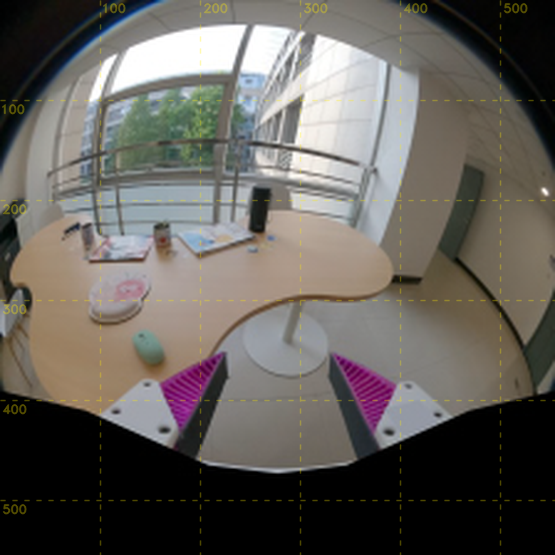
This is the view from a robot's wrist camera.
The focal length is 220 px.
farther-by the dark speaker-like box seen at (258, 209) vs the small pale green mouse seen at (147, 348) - 54.2 centimetres
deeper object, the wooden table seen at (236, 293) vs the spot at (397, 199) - The spot at (397, 199)
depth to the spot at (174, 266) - 67.2 centimetres
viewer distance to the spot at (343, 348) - 146.2 centimetres
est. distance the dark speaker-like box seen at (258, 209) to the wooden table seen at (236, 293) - 45.7 centimetres
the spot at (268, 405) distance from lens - 104.9 centimetres
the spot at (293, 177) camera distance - 207.9 centimetres
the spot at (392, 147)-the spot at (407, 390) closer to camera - The spot at (407, 390)
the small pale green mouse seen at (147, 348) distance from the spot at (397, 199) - 209.4 centimetres
